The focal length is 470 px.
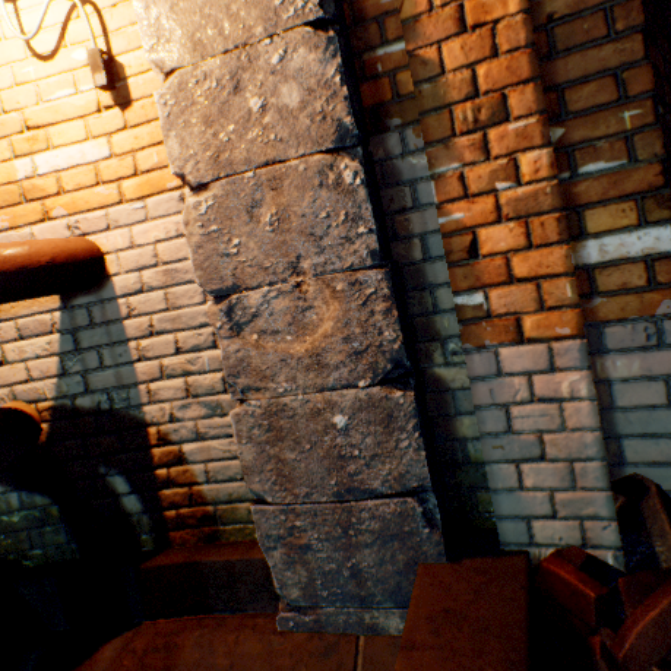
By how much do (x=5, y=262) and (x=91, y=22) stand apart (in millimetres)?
988

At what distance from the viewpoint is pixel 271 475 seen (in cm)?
173

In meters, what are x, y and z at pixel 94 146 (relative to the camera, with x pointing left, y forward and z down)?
(0.97, 1.85, -0.76)

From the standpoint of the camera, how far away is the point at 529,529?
154 cm

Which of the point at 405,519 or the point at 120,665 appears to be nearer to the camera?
the point at 405,519

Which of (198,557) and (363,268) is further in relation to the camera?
(198,557)

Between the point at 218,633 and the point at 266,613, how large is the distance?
0.18m

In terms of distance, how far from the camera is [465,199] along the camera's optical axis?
1377 millimetres

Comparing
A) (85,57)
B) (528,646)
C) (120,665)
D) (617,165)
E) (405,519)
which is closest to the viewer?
(528,646)

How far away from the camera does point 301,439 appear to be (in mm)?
1658

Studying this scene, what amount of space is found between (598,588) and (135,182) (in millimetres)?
2137

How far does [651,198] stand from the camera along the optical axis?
1.31 meters

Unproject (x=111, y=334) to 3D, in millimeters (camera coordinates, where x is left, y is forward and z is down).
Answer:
(924, 1996, -17)

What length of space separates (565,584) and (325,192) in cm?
142

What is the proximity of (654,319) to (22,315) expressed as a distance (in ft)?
7.84

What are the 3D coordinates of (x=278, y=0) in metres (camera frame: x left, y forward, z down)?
(0.18, 1.36, -1.04)

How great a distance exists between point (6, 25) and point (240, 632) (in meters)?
2.54

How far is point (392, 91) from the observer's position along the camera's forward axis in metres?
1.49

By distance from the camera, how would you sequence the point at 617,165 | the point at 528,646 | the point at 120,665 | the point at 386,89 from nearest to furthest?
1. the point at 528,646
2. the point at 617,165
3. the point at 386,89
4. the point at 120,665

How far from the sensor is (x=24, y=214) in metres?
1.96

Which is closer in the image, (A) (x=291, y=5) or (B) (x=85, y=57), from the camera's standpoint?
(A) (x=291, y=5)

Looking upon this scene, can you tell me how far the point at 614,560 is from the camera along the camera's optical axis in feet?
4.79

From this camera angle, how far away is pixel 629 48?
1240 millimetres
